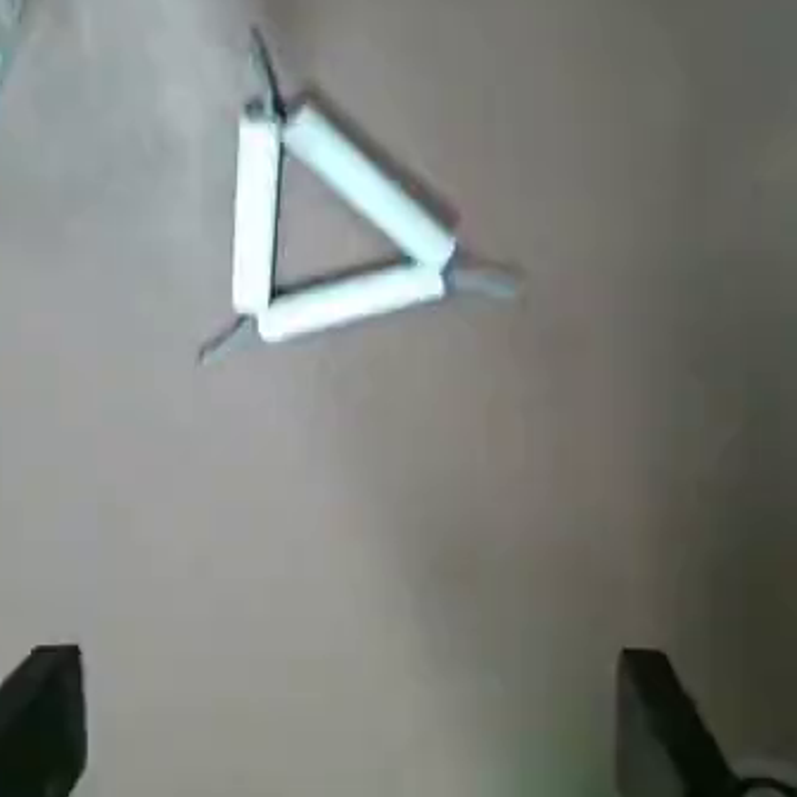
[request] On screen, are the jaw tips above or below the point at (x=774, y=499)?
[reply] In the 2D image, the jaw tips are below the point at (x=774, y=499).
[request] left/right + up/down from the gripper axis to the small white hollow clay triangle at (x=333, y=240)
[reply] Move the gripper 1.4cm left and 7.2cm up.
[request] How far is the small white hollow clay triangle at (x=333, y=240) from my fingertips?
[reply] 13.8cm in a straight line.
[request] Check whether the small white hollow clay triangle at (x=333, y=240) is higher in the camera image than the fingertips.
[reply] Yes.
